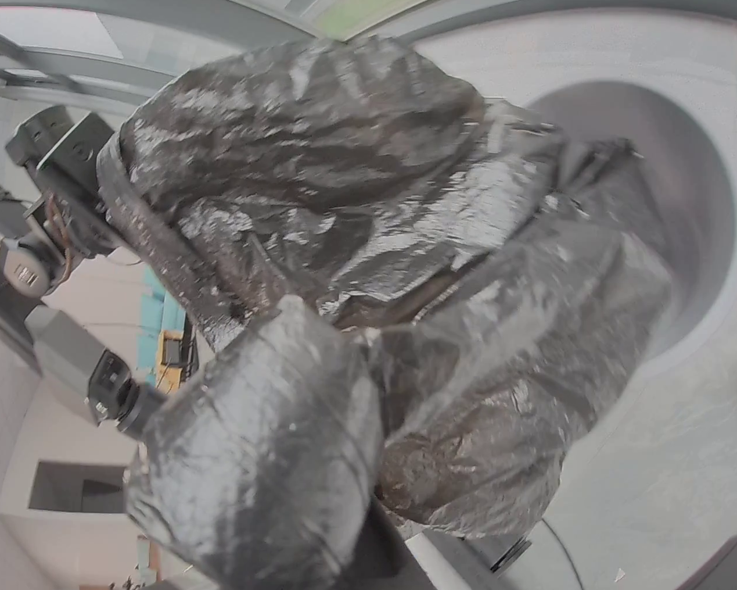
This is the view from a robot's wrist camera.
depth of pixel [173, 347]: 119 inches
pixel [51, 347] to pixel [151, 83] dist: 92 inches
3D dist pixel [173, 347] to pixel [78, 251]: 141 inches
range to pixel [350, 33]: 33 inches
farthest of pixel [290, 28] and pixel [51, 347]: pixel [290, 28]
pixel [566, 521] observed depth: 13 inches
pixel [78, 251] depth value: 6 inches
